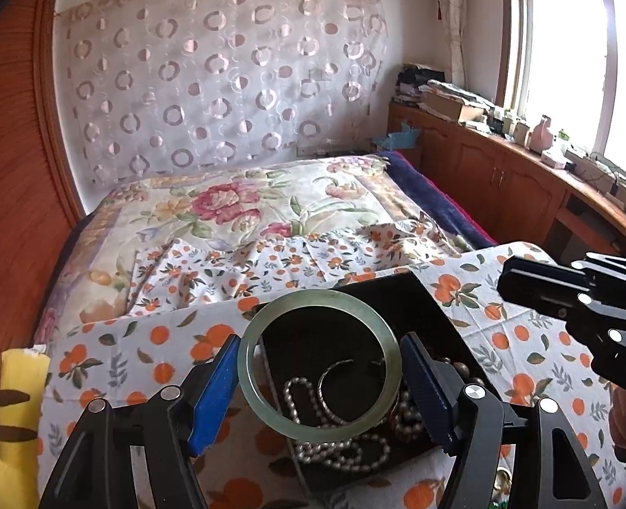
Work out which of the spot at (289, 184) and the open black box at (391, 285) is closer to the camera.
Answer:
open black box at (391, 285)
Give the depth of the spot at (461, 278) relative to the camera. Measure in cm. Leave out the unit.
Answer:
28.5
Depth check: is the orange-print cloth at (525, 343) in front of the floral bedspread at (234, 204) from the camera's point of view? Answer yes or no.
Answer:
Yes
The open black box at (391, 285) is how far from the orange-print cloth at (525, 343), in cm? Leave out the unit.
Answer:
17.1
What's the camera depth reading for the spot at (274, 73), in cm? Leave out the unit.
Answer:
157.5
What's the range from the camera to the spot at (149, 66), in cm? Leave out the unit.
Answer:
124.9
